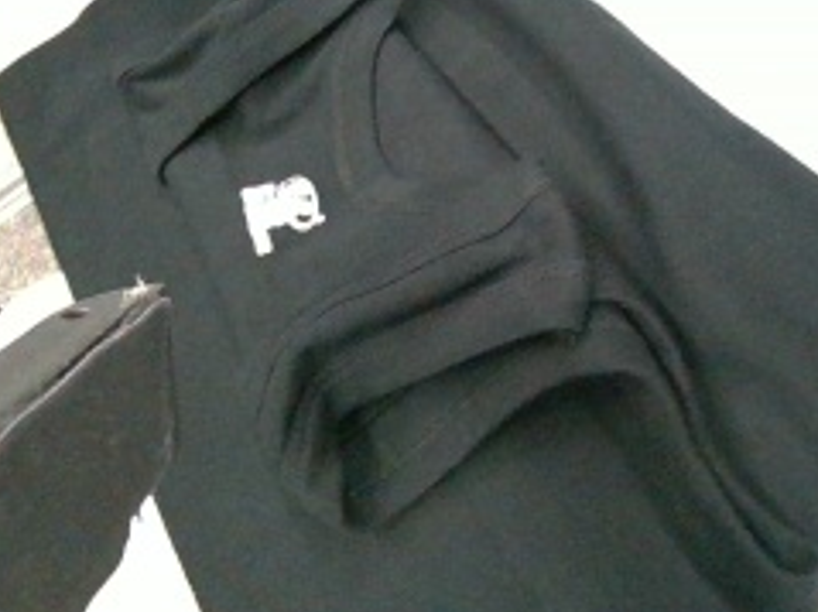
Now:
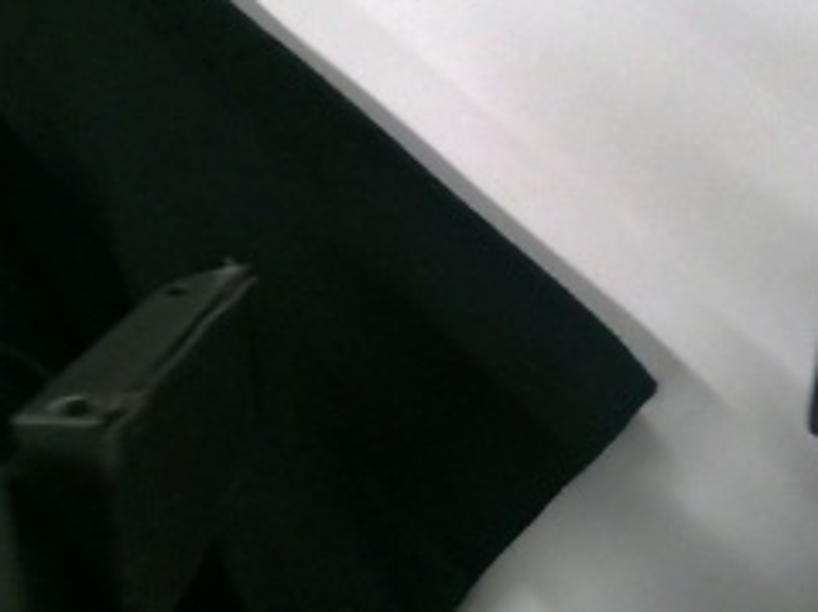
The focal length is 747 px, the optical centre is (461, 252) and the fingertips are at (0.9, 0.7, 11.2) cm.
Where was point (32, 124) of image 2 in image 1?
[555, 165]
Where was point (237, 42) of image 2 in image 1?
[737, 129]
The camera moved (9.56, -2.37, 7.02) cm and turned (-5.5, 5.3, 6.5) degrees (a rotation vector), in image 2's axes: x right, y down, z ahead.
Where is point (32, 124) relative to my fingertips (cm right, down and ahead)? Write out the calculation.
In image 1: (555, 165)
Lens distortion: small
With the camera's turn undone = (555, 165) rotated by (5.5, -5.3, -6.5) degrees = (472, 86)
Disparity in x = 472 - 32 = 440 px
Pixels from centre = 472 - 461 = 11 px
Depth = (focal length × move right - pixels from centre × move ahead) / disparity = (747 × 9.56 - 11 × 7.02) / 440 = (7141.32 - 77.22) / 440 = 7064.1 / 440 = 16.1 cm
Right of the camera = (x - centre x) × depth / focal length = (32 - 461) × 16.1 / 747 = -9.2 cm
Down from the camera = (y - centre y) × depth / focal length = (124 - 252) × 16.1 / 747 = -2.8 cm
Offset = (right, down, depth) - fingertips = (-9.2, -2.8, 16.1) - (0.9, 0.7, 11.2) = (-10.1, -3.5, 4.9) cm
Would the fingertips close on that exact spot? no
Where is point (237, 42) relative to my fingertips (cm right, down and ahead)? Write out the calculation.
In image 1: (737, 129)
Lens distortion: small
With the camera's turn undone = (737, 129) rotated by (5.5, -5.3, -6.5) degrees = (647, 32)
Disparity in x = 647 - 237 = 410 px
Pixels from centre = 647 - 461 = 186 px
Depth = (focal length × move right - pixels from centre × move ahead) / disparity = (747 × 9.56 - 186 × 7.02) / 410 = (7141.32 - 1305.72) / 410 = 5835.6 / 410 = 14.2 cm
Right of the camera = (x - centre x) × depth / focal length = (237 - 461) × 14.2 / 747 = -4.3 cm
Down from the camera = (y - centre y) × depth / focal length = (42 - 252) × 14.2 / 747 = -4.0 cm
Offset = (right, down, depth) - fingertips = (-4.3, -4.0, 14.2) - (0.9, 0.7, 11.2) = (-5.2, -4.7, 3.0) cm
Would the fingertips close on that exact spot? no
